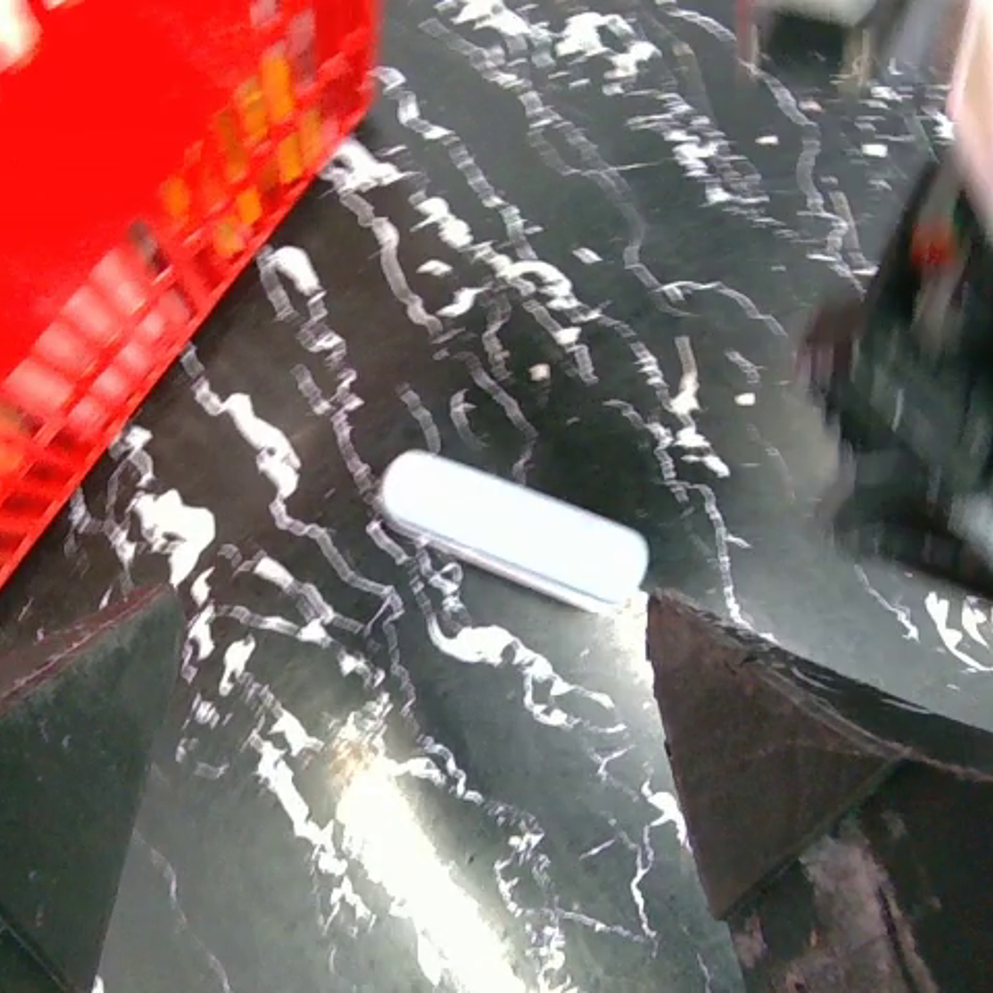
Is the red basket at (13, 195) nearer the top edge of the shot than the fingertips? Yes.
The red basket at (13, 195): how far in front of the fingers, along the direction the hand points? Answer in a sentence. Only counting the approach direction, the red basket at (13, 195) is forward of the fingertip plane by 4.3 in.
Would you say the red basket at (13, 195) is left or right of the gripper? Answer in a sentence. To center on the red basket at (13, 195), the arm must translate left.
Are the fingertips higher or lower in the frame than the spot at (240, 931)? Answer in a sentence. In the frame, the fingertips appear higher than the spot at (240, 931).
